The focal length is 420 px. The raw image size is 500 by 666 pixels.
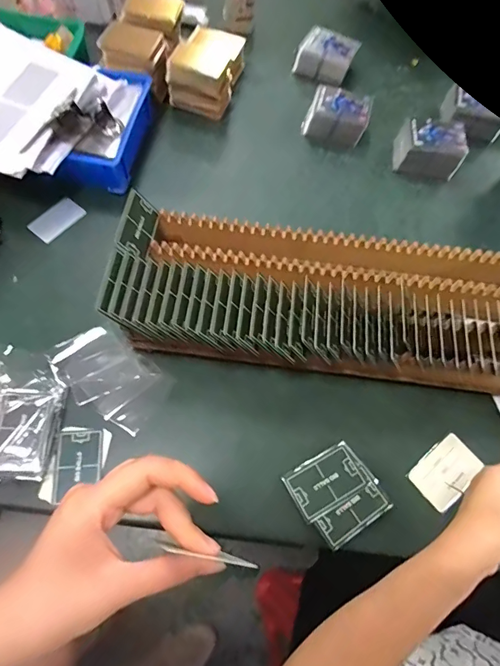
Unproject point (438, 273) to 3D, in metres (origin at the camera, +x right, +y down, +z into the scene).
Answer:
(0.245, -0.077, 0.548)

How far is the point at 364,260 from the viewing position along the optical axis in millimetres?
564

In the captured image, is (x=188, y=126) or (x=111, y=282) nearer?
(x=111, y=282)

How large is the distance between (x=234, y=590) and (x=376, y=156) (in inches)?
41.56

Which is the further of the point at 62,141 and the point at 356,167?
the point at 356,167

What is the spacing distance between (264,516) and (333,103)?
0.632m

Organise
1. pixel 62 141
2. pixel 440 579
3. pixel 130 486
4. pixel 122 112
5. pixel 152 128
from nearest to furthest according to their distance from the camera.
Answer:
pixel 130 486 < pixel 440 579 < pixel 62 141 < pixel 122 112 < pixel 152 128

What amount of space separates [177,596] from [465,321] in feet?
3.258

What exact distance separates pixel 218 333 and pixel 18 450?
25.8cm

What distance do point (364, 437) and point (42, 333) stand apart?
463 mm

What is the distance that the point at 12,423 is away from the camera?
47.6cm

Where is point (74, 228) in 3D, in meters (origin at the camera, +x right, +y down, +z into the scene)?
(-0.259, -0.154, 0.624)

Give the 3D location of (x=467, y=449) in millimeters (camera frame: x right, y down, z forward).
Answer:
(265, 142, 515)

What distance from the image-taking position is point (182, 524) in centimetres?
24.2

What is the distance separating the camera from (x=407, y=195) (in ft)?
2.252

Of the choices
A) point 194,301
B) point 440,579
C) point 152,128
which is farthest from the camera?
point 152,128

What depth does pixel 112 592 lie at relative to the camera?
0.228 metres

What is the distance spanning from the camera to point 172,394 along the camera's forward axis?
528mm

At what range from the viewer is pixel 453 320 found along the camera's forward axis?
51.9 centimetres

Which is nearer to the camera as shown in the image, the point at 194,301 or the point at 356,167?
the point at 194,301

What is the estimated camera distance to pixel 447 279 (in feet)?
1.748

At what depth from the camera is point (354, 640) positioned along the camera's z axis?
13.80 inches

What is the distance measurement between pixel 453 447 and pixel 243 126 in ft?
1.961
